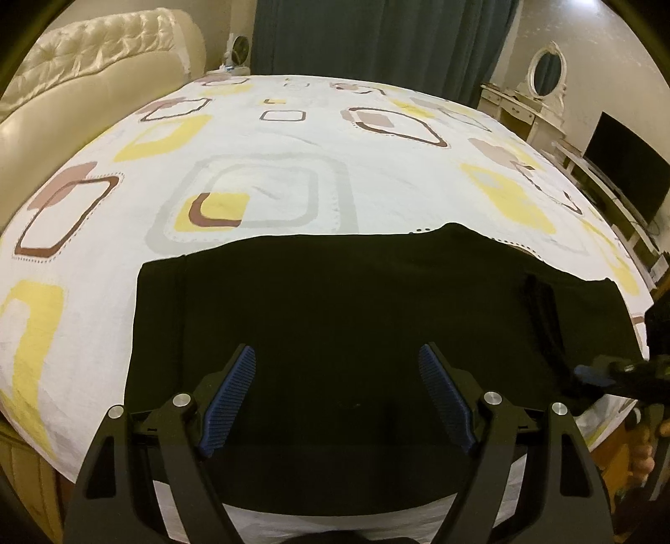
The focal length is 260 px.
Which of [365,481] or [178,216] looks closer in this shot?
[365,481]

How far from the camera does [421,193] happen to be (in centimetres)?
33.3

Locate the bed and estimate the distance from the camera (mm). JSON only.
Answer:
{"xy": [272, 137], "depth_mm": 407}

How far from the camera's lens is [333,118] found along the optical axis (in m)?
0.52

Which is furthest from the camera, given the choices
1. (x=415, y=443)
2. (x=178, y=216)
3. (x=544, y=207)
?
(x=544, y=207)

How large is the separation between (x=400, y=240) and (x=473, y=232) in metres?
0.10

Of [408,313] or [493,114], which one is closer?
[408,313]

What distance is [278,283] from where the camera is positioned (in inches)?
7.13

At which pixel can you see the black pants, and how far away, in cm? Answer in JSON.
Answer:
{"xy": [335, 300], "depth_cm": 18.0}

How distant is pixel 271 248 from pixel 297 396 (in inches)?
4.56

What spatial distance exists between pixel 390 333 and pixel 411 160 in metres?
0.36

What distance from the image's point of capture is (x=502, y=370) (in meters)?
0.16

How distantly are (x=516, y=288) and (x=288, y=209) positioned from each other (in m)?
0.26

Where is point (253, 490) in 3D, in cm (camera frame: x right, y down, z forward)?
(-4.1, 10.2, 8.9)

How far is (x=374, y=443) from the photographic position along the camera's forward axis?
12.0 cm

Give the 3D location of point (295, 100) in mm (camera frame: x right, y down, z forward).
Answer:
(-128, -545, 630)

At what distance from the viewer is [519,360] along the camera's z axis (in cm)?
16.9

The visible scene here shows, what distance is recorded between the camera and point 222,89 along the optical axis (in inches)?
29.94

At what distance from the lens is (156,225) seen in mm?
236
